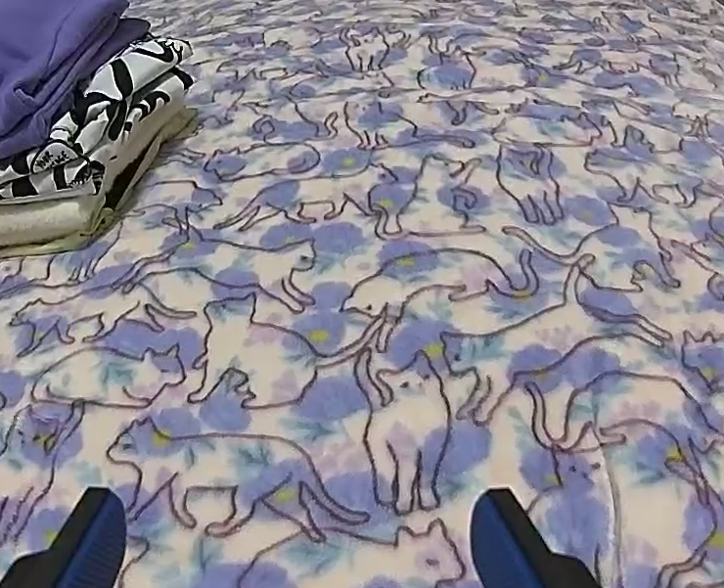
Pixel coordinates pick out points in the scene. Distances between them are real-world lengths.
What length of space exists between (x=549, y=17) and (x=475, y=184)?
1.478 feet

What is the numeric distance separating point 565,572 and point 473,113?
1.809 feet

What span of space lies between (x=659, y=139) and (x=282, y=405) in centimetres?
46.5

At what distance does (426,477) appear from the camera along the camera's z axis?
12.11 inches

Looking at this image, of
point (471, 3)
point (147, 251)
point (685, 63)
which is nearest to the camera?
point (147, 251)

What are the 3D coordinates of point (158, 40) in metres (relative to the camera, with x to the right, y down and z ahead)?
(-0.207, -0.272, 0.567)

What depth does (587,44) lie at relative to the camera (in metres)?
0.712

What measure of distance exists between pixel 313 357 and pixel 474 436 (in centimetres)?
11.5

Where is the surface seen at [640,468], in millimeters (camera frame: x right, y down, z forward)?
(159, 94, 302)

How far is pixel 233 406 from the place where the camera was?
35.2 centimetres

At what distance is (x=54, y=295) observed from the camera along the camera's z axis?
0.448 meters

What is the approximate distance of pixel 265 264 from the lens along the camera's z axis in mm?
450

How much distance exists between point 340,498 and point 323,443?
3.7cm

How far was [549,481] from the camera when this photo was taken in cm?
30.1

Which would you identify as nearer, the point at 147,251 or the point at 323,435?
the point at 323,435

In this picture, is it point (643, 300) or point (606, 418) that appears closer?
point (606, 418)

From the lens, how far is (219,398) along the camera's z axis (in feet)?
1.172

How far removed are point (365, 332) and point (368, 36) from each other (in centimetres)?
50.7

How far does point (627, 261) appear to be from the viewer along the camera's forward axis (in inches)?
16.99

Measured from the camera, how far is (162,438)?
33.6 cm

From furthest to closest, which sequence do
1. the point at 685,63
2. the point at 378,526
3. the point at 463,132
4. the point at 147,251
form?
the point at 685,63, the point at 463,132, the point at 147,251, the point at 378,526

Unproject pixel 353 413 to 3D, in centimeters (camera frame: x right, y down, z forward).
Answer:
(-0.4, 6.9, 34.3)

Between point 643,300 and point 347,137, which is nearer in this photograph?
point 643,300
